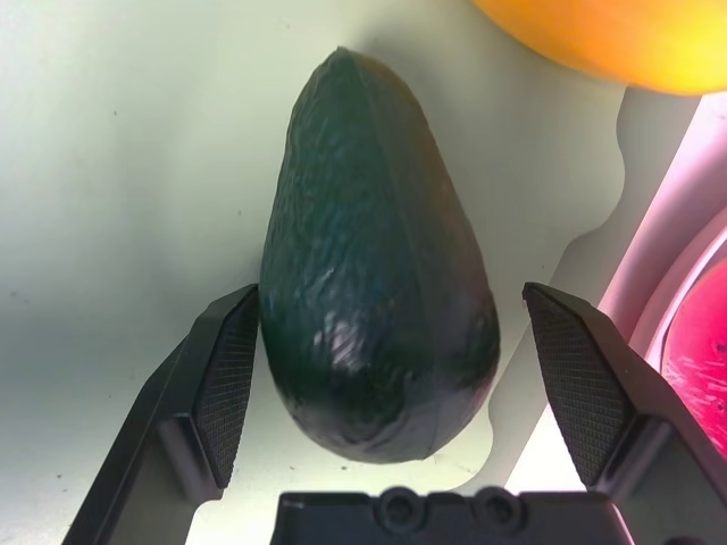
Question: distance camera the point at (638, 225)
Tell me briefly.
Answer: It's 0.155m away.

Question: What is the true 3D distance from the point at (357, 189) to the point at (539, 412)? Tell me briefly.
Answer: The distance is about 0.118m.

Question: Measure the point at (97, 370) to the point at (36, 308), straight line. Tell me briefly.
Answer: Just about 0.025m.

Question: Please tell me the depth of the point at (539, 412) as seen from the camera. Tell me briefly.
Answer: Roughly 0.161m.

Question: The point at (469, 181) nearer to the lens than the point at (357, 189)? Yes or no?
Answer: no

